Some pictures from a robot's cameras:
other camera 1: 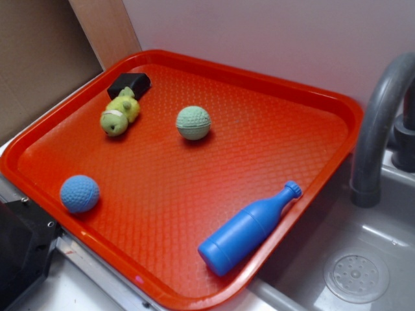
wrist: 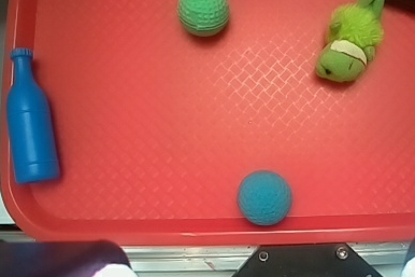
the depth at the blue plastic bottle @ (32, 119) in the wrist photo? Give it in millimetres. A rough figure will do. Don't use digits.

Two hundred seventy-eight millimetres.

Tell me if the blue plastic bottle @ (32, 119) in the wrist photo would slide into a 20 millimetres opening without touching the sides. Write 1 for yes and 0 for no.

0

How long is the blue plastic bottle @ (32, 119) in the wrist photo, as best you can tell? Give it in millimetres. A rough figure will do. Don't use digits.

One hundred eleven millimetres.

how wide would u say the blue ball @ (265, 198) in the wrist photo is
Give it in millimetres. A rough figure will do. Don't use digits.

Forty millimetres.

